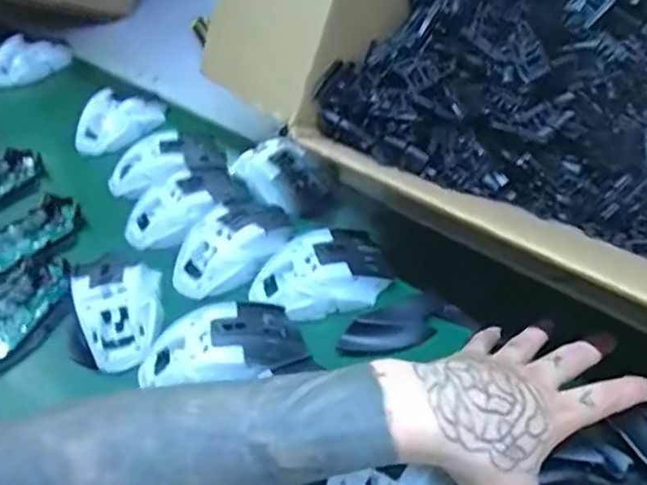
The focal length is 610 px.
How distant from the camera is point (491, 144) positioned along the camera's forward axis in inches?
18.57

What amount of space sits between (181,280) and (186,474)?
0.787ft

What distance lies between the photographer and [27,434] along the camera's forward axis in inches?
11.24

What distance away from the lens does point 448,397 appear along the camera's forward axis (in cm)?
31.5

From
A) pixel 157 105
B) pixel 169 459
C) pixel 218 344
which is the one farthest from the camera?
pixel 157 105

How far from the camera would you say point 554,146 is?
1.580 feet

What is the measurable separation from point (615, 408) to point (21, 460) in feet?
1.025

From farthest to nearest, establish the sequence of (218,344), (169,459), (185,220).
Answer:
(185,220) > (218,344) > (169,459)

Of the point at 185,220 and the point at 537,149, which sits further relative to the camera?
the point at 185,220

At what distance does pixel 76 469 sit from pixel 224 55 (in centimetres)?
44.3

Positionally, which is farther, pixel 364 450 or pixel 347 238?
pixel 347 238

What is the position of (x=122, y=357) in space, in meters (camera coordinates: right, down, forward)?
(-0.147, 0.084, 0.452)

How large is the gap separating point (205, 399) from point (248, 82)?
0.439 meters

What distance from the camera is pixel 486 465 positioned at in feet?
1.023

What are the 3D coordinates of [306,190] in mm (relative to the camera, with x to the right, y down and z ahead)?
(-16, -48, 572)

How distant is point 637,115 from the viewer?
49.4cm

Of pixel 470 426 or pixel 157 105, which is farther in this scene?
pixel 157 105

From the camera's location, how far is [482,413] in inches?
12.44

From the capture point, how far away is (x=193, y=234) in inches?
20.56

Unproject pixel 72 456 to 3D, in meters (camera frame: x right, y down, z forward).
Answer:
(-0.113, 0.097, 0.279)

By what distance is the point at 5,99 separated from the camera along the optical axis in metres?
0.815

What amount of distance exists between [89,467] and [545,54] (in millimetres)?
418

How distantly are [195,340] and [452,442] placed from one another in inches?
8.05
